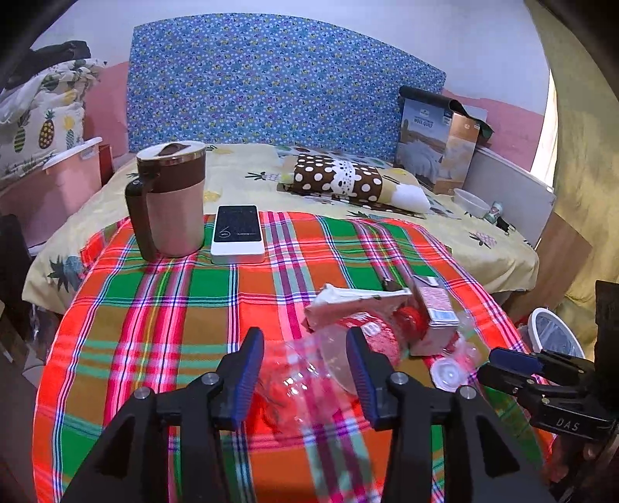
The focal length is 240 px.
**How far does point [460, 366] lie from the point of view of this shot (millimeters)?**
182

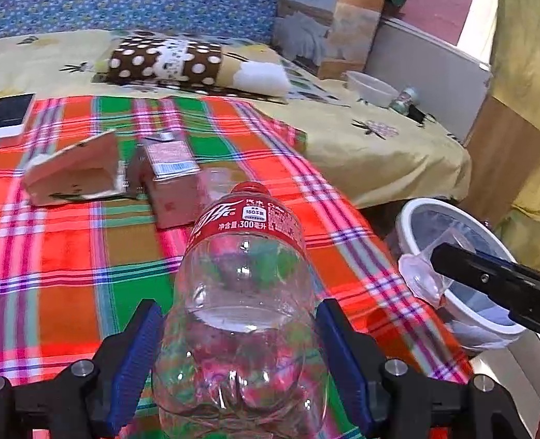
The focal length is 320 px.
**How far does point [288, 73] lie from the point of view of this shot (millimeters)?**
1032

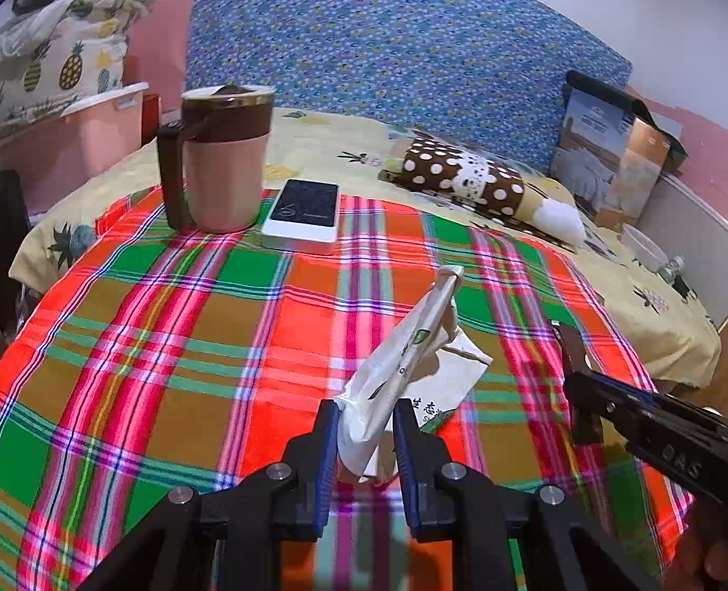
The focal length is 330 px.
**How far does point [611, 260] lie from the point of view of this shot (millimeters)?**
672

